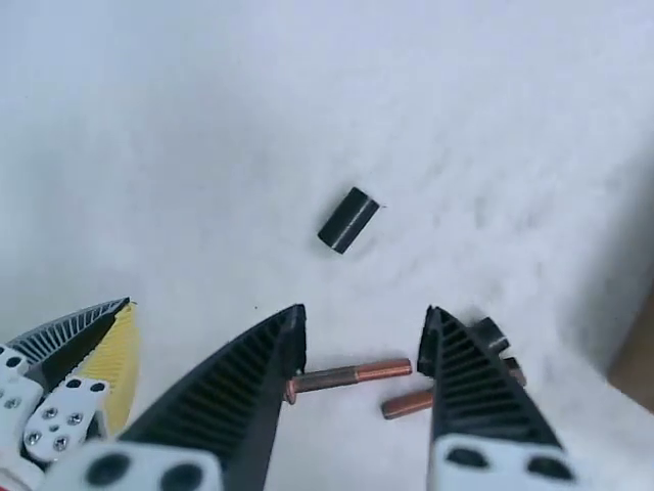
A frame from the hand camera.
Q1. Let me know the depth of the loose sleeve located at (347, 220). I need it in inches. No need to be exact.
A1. Approx. 10 in.

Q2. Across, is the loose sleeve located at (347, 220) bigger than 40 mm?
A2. Nope.

